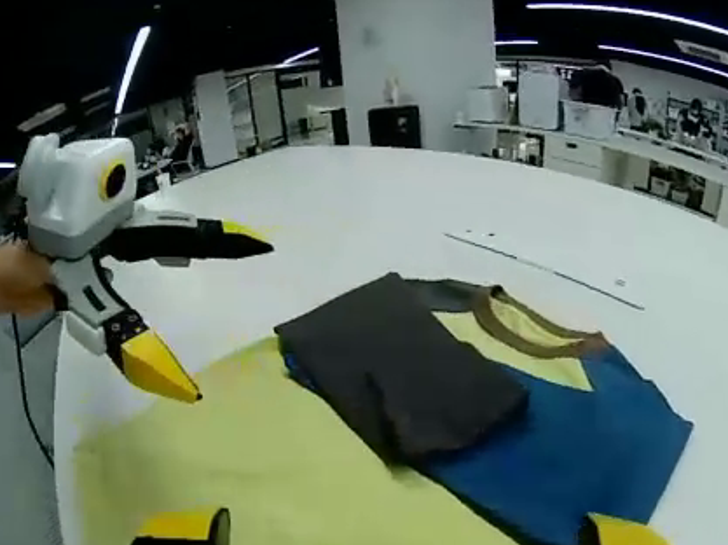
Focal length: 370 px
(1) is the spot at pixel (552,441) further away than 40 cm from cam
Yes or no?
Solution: No.
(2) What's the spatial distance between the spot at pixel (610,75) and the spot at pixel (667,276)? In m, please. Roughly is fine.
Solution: 4.10
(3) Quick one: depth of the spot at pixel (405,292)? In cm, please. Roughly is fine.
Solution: 38
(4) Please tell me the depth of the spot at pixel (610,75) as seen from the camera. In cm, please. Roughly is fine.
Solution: 298
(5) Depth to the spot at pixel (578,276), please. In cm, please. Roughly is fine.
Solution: 39
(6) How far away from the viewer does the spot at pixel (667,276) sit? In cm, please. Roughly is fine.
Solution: 38
